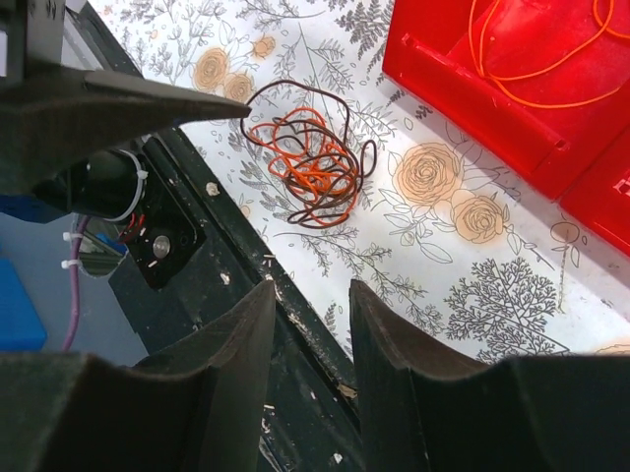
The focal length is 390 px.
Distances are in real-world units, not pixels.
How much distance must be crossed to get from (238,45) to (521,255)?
269 mm

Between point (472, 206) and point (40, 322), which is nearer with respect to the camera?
point (472, 206)

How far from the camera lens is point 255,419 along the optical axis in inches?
3.97

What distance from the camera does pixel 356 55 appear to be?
267 millimetres

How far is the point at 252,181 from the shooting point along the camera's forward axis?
29.7 centimetres

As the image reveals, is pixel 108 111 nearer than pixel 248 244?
Yes

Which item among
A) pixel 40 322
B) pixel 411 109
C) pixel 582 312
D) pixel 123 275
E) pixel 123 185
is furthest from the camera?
pixel 40 322

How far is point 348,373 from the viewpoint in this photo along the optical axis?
0.251m

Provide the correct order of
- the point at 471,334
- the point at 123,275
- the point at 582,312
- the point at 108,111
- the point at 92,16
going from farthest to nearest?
the point at 92,16 → the point at 123,275 → the point at 471,334 → the point at 582,312 → the point at 108,111

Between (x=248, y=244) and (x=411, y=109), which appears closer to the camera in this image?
(x=411, y=109)

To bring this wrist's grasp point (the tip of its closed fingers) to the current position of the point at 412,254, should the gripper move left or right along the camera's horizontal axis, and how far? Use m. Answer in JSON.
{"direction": "right", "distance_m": 0.060}

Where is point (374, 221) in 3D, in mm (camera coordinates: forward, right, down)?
(247, 38, -12)

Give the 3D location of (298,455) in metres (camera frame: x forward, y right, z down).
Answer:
(0.256, -0.011, 0.144)

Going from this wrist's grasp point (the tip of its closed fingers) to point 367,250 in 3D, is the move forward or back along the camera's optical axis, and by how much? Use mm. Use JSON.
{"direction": "forward", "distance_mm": 98}

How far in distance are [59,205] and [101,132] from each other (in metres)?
0.195

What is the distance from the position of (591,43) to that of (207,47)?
0.284 metres

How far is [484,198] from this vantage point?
21.8 centimetres

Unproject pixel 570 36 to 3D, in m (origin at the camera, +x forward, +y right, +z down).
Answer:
(0.205, 0.137, -0.109)

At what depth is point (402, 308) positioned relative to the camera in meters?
0.233

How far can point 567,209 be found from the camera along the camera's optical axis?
17.2 cm

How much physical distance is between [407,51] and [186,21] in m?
0.249

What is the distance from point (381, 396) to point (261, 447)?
0.227 m

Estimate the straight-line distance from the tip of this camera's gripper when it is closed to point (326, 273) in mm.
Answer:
110

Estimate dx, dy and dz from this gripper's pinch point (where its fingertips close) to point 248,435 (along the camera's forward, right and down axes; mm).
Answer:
(-59, -14, 27)

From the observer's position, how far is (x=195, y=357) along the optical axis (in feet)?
0.246

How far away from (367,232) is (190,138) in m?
0.186

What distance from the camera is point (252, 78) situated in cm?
30.9
